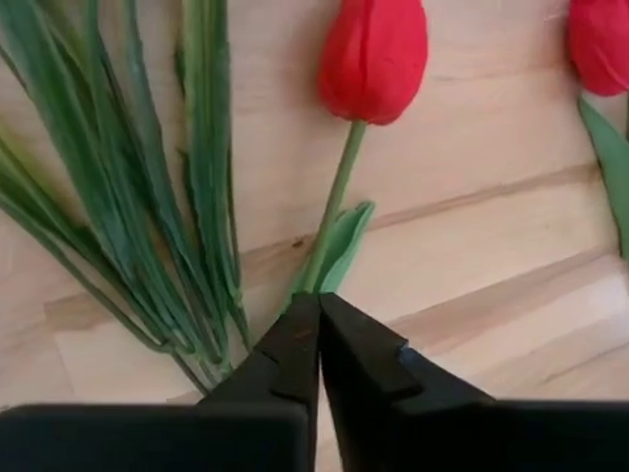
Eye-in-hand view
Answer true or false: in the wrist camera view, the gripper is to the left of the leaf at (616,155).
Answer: True
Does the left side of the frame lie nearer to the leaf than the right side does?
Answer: No
